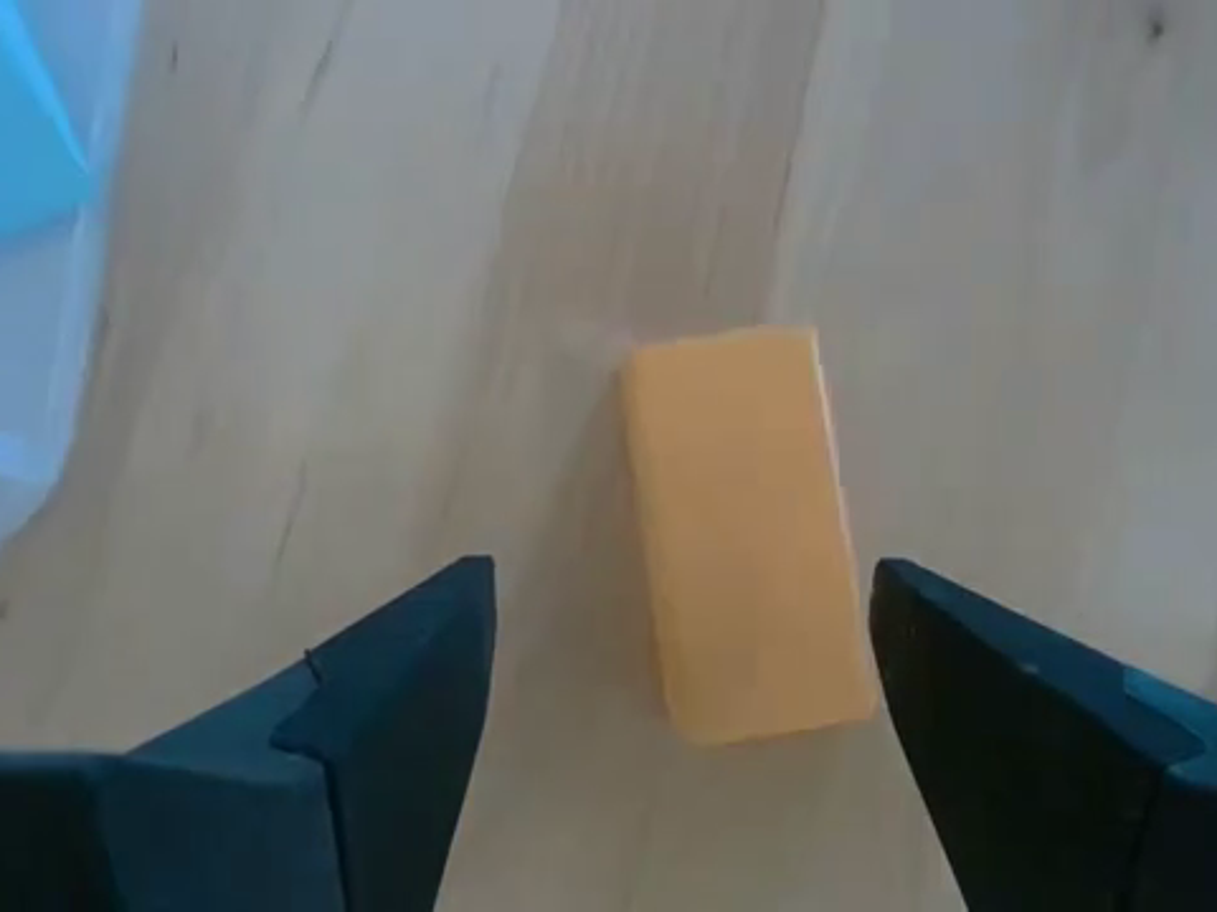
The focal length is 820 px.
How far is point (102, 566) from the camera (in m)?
0.130
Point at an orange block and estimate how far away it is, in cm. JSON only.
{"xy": [744, 530], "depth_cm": 13.1}
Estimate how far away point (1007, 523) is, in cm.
15.2
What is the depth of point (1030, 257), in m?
0.160
